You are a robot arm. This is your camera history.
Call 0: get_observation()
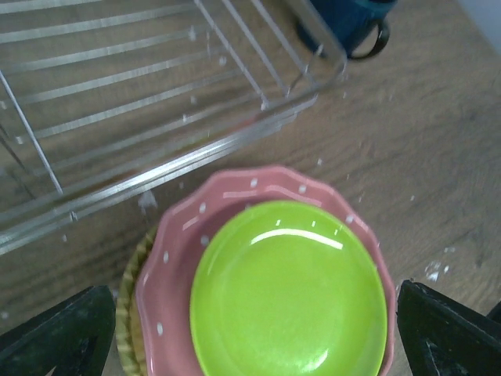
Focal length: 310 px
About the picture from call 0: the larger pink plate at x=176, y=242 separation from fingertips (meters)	0.129
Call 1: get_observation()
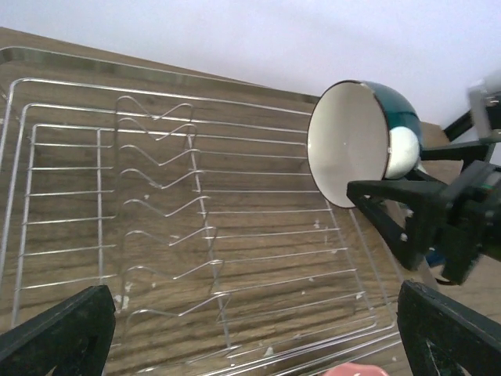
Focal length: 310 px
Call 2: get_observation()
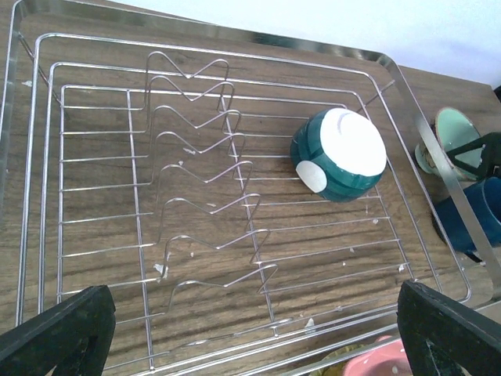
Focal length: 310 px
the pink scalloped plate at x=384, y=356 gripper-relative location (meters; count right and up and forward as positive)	+0.126, -0.197, +0.127
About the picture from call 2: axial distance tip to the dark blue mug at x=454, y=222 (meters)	0.285
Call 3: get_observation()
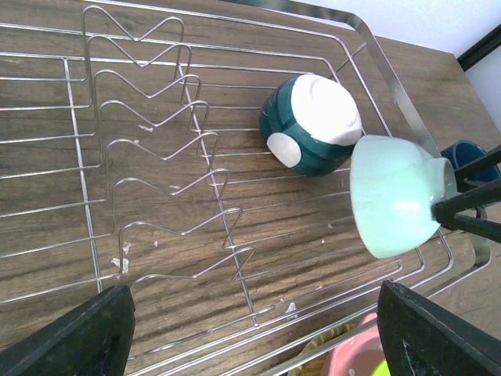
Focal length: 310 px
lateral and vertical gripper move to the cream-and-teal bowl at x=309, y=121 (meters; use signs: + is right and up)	+0.054, +0.006
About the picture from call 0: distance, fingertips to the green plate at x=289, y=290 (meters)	0.136
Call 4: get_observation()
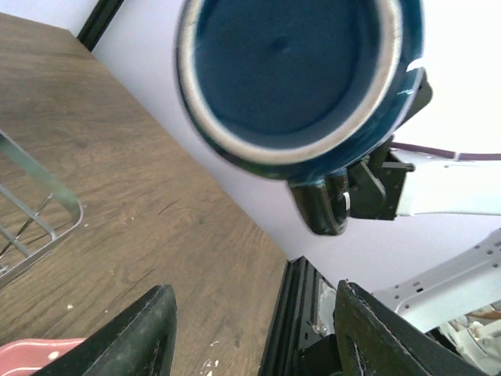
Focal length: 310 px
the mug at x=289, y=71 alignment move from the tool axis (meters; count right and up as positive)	+0.011, +0.065
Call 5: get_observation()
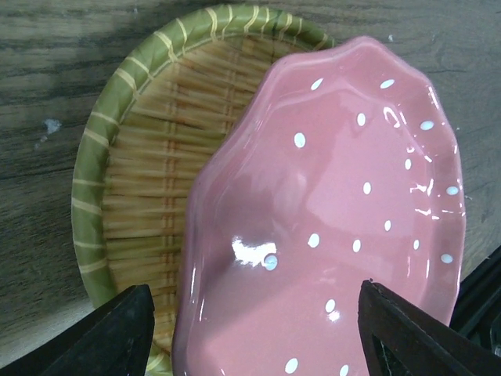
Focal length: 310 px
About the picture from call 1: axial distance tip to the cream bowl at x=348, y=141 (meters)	0.239
